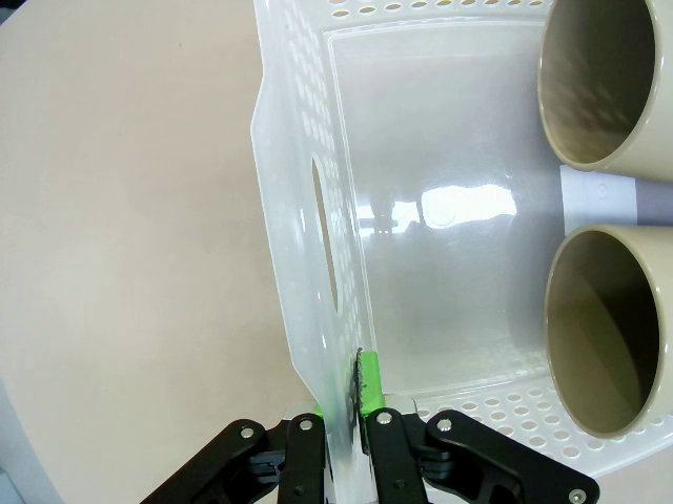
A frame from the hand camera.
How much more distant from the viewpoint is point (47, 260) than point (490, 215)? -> ~0.061m.
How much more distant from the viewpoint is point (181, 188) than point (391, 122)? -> ~0.027m.
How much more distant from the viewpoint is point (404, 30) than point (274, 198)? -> ~0.077m.
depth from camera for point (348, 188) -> ~0.188m.
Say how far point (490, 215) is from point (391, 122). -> ~0.068m.
